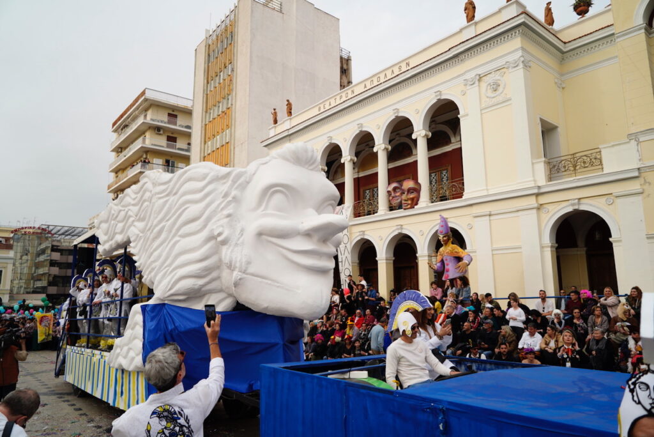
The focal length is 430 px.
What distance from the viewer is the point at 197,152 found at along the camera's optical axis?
31.6 meters

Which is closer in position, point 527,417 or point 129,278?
point 527,417

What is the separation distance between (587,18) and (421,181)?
7.85 meters

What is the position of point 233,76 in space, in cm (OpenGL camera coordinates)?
(-611, 928, -2797)

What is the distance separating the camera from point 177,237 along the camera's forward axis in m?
5.52

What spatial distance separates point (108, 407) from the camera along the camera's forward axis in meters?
7.37

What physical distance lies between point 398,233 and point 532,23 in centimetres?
851

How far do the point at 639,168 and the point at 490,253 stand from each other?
4603 millimetres

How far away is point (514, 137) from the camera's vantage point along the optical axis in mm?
13703

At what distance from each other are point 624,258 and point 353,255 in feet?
33.9

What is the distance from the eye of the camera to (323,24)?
102 ft

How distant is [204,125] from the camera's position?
102 feet

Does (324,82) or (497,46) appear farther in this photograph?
(324,82)

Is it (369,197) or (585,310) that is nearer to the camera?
(585,310)

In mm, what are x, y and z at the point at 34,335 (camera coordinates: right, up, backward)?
(-12581, -5008, -18406)

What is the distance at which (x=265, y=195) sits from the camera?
5.14m

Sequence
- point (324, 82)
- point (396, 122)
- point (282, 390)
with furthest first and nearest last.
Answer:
point (324, 82) > point (396, 122) > point (282, 390)

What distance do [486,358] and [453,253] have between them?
5.80 meters

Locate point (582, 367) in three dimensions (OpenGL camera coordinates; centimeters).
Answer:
(407, -237, -684)

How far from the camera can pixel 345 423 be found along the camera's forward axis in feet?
10.2

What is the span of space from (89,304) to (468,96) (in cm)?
1309

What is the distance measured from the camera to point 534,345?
754 centimetres

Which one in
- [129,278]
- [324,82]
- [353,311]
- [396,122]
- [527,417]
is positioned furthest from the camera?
[324,82]
